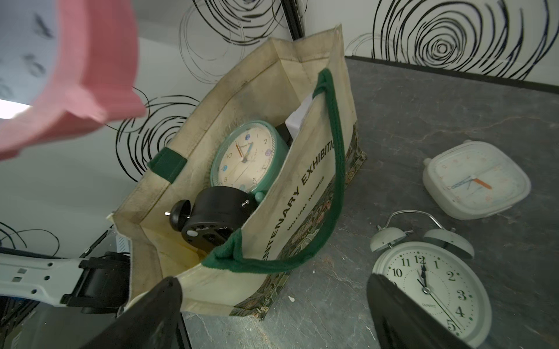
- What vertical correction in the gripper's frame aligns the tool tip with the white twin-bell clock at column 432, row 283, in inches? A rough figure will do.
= down: 5
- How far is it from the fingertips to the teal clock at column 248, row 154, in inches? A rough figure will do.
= 8
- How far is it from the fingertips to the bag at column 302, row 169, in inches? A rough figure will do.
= 5
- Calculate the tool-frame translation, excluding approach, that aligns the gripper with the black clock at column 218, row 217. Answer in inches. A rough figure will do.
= left: 2; down: 2
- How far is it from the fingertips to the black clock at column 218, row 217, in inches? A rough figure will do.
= 5
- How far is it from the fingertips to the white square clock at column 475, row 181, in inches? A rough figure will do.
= 13
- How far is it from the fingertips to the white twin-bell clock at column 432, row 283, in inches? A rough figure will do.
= 10
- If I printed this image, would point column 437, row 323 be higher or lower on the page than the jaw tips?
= lower
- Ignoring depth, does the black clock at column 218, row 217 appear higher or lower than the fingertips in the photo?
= higher
